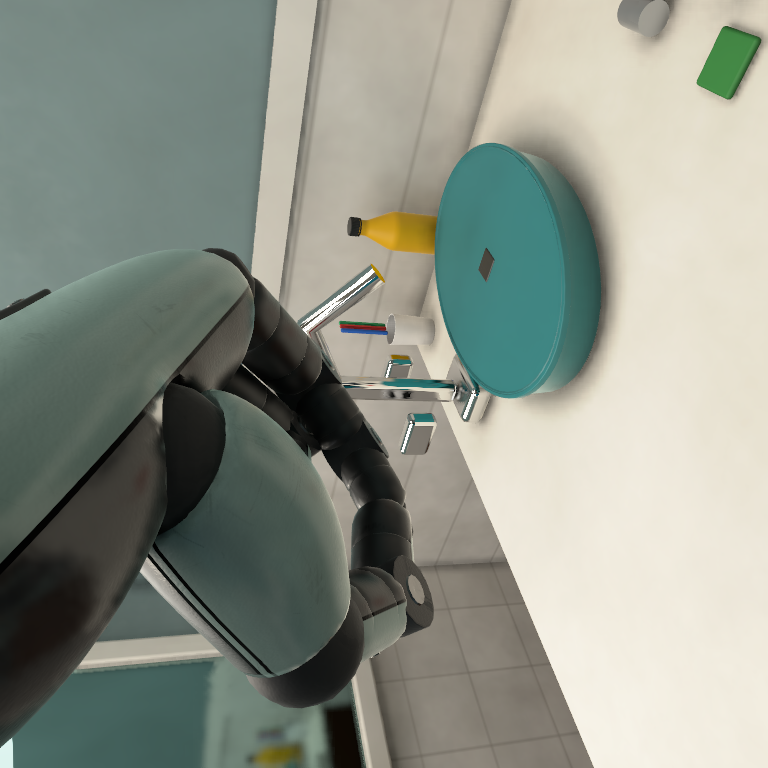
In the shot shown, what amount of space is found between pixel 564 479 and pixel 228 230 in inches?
30.20

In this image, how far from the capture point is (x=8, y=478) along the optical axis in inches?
2.40

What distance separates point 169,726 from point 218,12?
151.7 cm

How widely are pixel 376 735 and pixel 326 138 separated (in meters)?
1.390

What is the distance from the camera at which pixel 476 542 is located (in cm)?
205.7

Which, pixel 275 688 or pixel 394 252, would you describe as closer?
pixel 275 688

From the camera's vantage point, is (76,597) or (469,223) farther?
(469,223)

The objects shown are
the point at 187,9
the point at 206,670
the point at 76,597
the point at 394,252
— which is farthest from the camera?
the point at 206,670

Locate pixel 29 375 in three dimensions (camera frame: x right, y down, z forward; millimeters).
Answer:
(-40, -1, 71)

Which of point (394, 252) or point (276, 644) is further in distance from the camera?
point (394, 252)

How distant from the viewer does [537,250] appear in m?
0.830

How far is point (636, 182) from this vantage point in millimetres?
743

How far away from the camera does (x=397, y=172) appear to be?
47.47 inches

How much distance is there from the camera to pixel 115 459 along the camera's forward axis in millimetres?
72

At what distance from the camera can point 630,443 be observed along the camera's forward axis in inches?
29.08

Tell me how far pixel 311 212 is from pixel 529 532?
2.328 ft

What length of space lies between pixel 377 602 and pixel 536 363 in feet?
2.387

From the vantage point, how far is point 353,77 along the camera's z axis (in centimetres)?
108.2

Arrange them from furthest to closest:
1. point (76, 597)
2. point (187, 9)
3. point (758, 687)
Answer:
1. point (187, 9)
2. point (758, 687)
3. point (76, 597)

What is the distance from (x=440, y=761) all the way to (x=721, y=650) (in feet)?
4.087

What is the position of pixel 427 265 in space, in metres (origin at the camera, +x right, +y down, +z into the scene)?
(0.092, -0.252, 1.351)

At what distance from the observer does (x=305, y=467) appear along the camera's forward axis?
3.91 inches

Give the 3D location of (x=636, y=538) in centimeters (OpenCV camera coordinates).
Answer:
(28.7, 17.6, 72.4)
